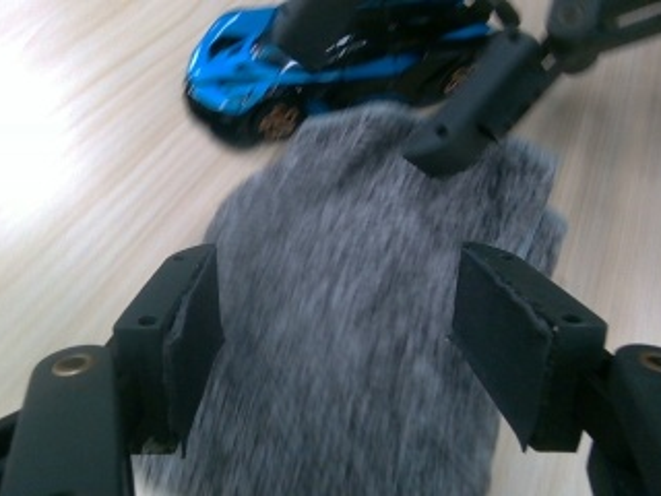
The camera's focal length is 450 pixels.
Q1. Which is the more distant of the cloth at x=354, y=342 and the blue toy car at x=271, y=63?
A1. The blue toy car

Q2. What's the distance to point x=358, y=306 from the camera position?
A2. 134 millimetres

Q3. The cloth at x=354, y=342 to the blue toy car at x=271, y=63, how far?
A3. 125 millimetres

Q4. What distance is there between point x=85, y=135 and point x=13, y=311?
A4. 84 millimetres

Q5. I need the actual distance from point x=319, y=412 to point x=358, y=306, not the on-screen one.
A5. 36 millimetres

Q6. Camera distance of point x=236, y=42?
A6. 196 millimetres

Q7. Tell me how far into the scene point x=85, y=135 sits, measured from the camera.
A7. 188 millimetres

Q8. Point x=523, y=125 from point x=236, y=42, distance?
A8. 137 millimetres

